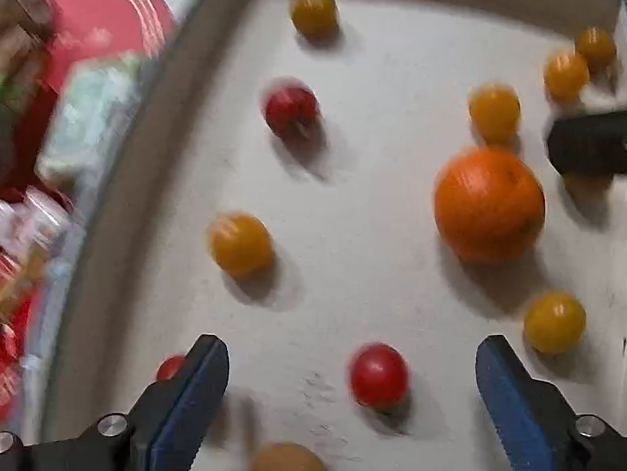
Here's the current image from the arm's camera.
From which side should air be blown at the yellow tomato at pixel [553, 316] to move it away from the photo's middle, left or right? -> Left
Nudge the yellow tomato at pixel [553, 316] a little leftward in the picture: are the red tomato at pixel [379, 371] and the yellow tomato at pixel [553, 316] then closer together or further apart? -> Closer together
